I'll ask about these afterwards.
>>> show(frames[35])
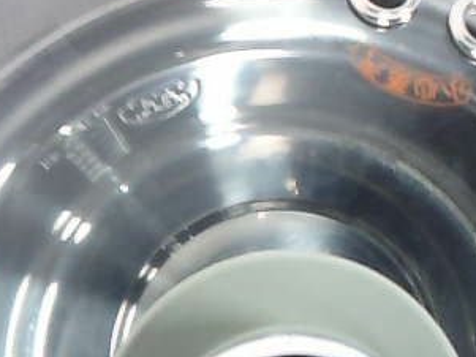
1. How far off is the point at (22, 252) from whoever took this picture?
23.9 cm
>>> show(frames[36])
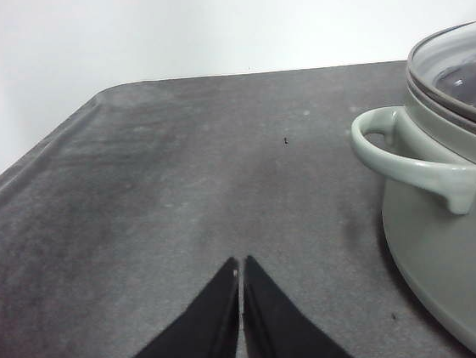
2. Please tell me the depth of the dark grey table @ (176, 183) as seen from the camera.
42.5 cm
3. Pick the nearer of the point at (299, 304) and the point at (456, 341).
The point at (456, 341)
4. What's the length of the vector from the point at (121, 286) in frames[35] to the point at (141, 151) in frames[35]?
6.2 cm
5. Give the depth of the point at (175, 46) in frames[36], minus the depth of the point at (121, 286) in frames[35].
43.7 cm
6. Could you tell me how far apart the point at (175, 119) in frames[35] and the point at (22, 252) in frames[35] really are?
6.5 cm
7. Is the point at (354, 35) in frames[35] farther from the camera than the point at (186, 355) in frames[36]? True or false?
True
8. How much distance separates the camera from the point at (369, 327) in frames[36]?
24.6 cm
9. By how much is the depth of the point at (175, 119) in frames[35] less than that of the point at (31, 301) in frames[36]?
6.7 cm
